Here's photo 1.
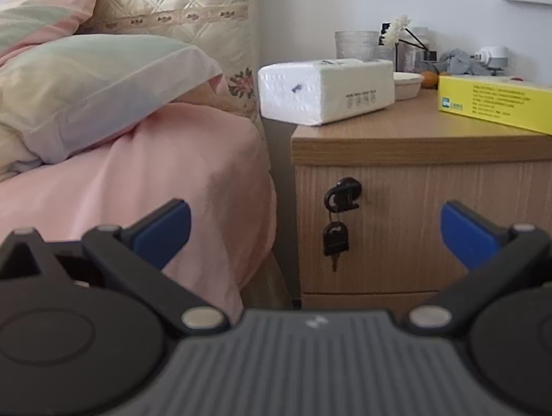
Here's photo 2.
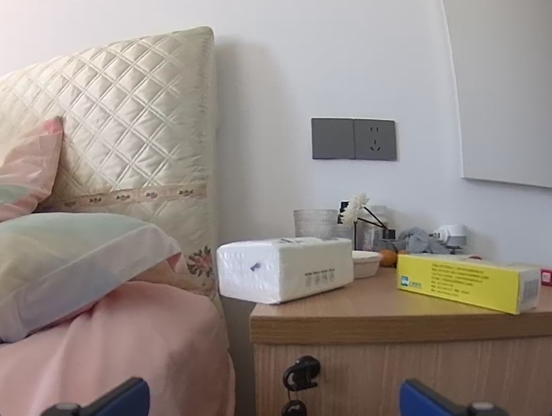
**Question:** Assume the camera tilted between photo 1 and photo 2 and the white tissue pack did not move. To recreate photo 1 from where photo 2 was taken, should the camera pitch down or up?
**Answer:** down

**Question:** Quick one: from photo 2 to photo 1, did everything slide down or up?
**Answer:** up

